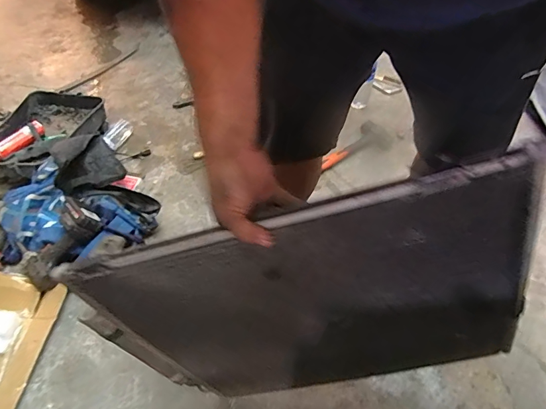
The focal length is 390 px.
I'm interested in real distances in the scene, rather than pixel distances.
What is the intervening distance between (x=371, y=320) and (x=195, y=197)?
748 mm

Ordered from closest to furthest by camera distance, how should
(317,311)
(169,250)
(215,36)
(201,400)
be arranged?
(215,36)
(169,250)
(317,311)
(201,400)

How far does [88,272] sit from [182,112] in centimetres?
111.6

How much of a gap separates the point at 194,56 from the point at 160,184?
0.937m

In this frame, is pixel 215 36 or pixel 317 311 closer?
pixel 215 36

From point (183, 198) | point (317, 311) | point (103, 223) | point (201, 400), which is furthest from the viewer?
point (183, 198)

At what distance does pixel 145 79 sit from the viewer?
1645 millimetres

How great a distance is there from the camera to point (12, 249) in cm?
109.5

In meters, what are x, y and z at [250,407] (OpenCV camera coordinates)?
(-0.051, 0.455, 0.889)

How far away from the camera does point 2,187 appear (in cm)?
125.6

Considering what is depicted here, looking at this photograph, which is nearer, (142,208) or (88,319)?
(88,319)

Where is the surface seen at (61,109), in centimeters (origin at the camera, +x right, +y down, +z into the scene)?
(-75.5, -34.1, 141.1)

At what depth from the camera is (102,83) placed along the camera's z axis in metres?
1.611

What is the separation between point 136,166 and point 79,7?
112.4 centimetres

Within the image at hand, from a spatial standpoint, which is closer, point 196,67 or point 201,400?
point 196,67

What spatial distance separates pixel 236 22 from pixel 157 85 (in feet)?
4.316

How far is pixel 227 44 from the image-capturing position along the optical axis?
42.0 centimetres

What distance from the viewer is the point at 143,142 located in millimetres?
1416

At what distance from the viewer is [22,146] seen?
1275mm

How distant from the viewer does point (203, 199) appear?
1261 mm

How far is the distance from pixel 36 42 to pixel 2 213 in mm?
1085

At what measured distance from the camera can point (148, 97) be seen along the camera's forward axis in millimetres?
1572

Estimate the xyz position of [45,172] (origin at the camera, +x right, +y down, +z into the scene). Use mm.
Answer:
(-635, -91, 1108)
